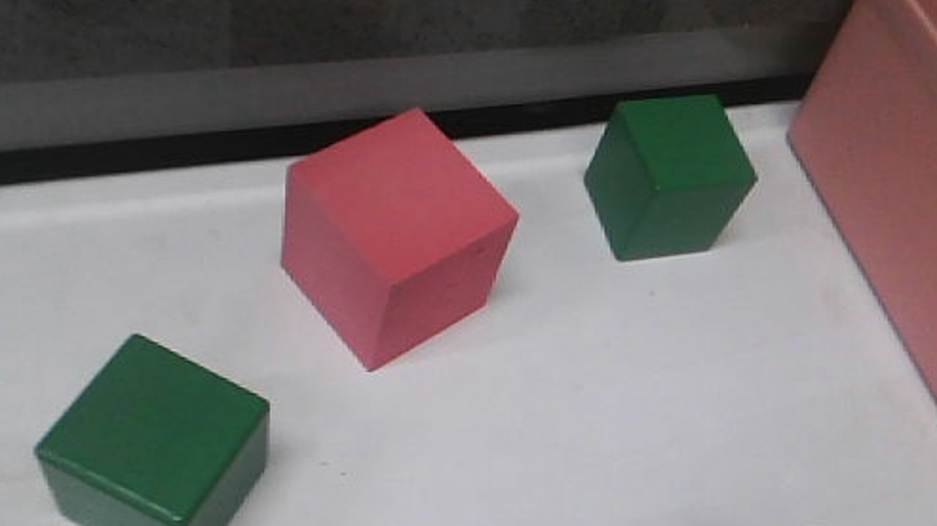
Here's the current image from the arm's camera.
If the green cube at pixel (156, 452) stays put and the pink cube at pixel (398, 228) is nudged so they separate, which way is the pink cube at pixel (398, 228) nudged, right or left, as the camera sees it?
right
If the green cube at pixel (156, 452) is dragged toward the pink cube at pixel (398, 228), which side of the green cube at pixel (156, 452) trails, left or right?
left
